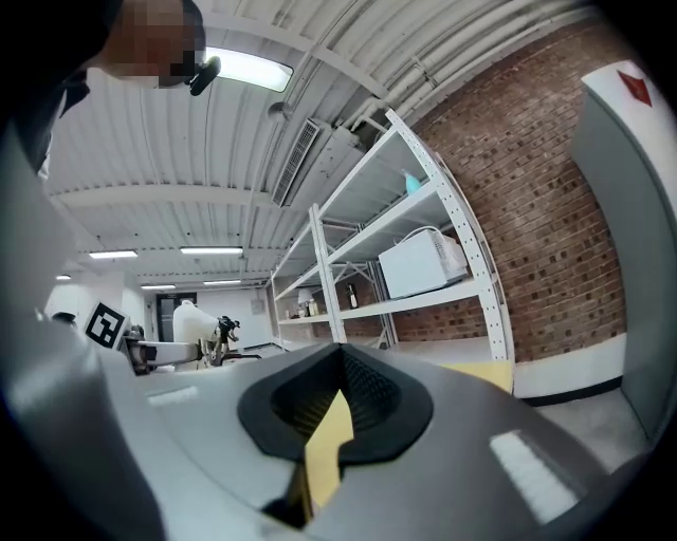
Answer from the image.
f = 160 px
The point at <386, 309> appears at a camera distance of 753 mm.
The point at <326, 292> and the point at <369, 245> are 478 mm apart.
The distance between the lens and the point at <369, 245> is 1033 mm.
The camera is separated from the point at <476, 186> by 859 mm.
